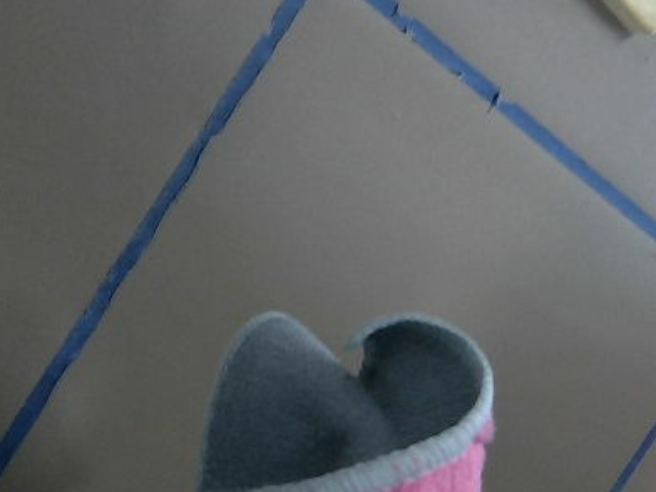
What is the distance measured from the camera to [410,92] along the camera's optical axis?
16.07 inches

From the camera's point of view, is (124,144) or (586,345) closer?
(124,144)

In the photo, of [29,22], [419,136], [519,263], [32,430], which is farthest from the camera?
[519,263]

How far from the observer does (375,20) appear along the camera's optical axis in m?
0.389

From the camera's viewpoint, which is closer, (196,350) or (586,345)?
(196,350)

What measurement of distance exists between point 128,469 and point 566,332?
0.280m

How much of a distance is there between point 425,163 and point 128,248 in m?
0.164

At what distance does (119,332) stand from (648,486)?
1.346 feet

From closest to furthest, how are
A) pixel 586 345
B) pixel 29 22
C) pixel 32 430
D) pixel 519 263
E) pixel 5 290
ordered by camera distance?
pixel 29 22 → pixel 5 290 → pixel 32 430 → pixel 519 263 → pixel 586 345

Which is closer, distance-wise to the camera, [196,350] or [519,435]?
[196,350]

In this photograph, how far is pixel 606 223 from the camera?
485mm

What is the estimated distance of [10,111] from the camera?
34.0 centimetres

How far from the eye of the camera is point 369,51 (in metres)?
0.392

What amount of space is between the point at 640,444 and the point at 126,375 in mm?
371

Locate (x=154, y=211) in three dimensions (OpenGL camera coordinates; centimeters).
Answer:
(-8.4, 1.7, -37.7)

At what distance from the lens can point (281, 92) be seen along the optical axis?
383mm

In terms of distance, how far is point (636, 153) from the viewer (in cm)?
47.7

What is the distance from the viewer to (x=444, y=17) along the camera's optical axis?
402 millimetres

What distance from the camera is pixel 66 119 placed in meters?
0.349

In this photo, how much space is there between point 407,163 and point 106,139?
0.158 m

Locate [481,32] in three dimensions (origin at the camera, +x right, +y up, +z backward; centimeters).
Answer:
(8.2, 11.4, -41.3)

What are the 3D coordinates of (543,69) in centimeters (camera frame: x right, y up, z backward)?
(12.1, 9.9, -43.4)

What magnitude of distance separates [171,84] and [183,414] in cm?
17.2
